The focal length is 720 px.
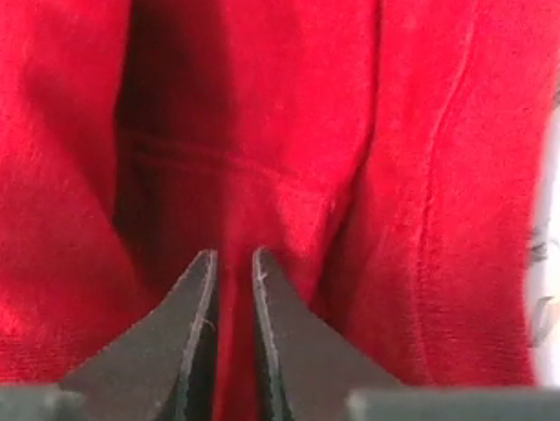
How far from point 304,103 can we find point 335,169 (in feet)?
0.051

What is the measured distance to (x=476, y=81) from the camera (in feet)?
0.412

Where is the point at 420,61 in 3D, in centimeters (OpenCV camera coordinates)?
(2.5, -2.7, 13.2)

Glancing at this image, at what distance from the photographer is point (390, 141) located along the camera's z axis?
13.7 centimetres

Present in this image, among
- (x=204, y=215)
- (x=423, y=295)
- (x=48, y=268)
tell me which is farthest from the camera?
(x=204, y=215)

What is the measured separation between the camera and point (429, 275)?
13.2 cm

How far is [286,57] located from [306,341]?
0.070 m

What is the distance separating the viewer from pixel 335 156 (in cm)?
14.1

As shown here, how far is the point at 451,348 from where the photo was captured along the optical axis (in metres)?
0.132

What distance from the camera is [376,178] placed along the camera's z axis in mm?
139

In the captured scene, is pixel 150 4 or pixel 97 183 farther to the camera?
pixel 150 4

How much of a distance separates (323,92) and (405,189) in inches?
1.02

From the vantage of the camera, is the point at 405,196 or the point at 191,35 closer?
the point at 405,196

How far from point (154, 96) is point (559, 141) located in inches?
3.59

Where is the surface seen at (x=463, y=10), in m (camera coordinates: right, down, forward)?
(0.032, -0.035, 0.126)

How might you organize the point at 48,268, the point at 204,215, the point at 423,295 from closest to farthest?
the point at 48,268 < the point at 423,295 < the point at 204,215

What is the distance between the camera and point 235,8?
0.501ft

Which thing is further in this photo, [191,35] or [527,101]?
[191,35]

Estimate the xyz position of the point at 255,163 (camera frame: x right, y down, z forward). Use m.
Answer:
(-0.005, -0.010, 0.152)

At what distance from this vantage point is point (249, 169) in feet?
0.502

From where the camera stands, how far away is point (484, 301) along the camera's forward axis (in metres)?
0.128

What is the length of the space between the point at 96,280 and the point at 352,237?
5.1 centimetres

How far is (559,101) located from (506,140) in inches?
0.44
